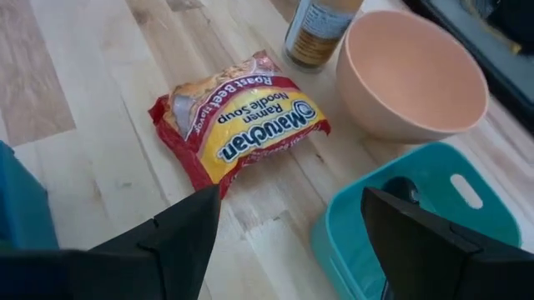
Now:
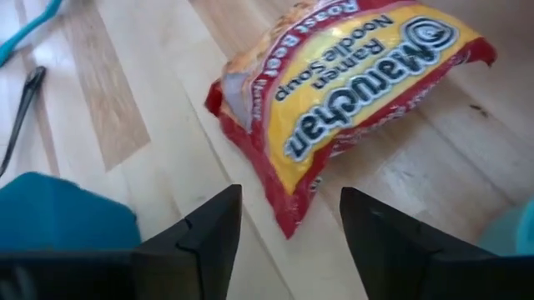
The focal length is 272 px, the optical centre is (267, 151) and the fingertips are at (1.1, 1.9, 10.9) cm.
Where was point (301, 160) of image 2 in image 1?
[230, 161]
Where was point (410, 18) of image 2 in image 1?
[296, 99]
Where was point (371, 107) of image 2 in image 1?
[273, 140]
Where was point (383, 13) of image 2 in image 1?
[284, 91]
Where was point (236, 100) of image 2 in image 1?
[183, 115]
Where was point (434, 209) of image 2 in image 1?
[291, 210]
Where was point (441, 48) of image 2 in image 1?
[309, 119]
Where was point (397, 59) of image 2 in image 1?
[288, 118]
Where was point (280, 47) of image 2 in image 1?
[223, 90]
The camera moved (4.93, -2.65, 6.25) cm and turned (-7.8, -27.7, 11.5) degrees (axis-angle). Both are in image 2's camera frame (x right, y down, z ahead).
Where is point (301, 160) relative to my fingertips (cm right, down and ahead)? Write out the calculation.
Match in image 1: (230, 161)
Lens distortion: small
With the camera's turn undone = (230, 161) rotated by (7.8, 27.7, -11.5) degrees = (364, 117)
Shift in x = 364 − 301 = 63 px
Pixels from centre = 364 − 267 = 97 px
Depth = (focal length × move right − pixels from centre × move ahead) ÷ shift = (272 × 4.93 − 97 × 6.25) ÷ 63 = (1340.96 − 606.25) ÷ 63 = 734.71 ÷ 63 = 11.7 cm
Right of the camera = (x − centre x) × depth ÷ focal length = (301 − 267) × 11.7 ÷ 272 = 1.5 cm
Down from the camera = (y − centre y) × depth ÷ focal length = (160 − 151) × 11.7 ÷ 272 = 0.4 cm
Offset = (right, down, depth) − fingertips = (1.5, 0.4, 11.7) − (1.1, 1.9, 10.9) = (0.4, -1.5, 0.8) cm
Between the fingers? maybe
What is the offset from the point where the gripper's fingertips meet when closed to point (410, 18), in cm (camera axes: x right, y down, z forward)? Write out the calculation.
Match in image 1: (296, 99)
Lens distortion: small
With the camera's turn undone = (296, 99) rotated by (7.8, 27.7, -11.5) degrees = (434, 24)
Shift in x = 434 − 410 = 24 px
Pixels from centre = 434 − 267 = 167 px
Depth = (focal length × move right − pixels from centre × move ahead) ÷ shift = (272 × 4.93 − 167 × 6.25) ÷ 24 = (1340.96 − 1043.75) ÷ 24 = 297.21 ÷ 24 = 12.4 cm
Right of the camera ≈ 6.6 cm
Down from the camera ≈ -6.2 cm
Offset = (right, down, depth) − fingertips = (6.6, -6.2, 12.4) − (1.1, 1.9, 10.9) = (5.5, -8.1, 1.5) cm
Between the fingers? no
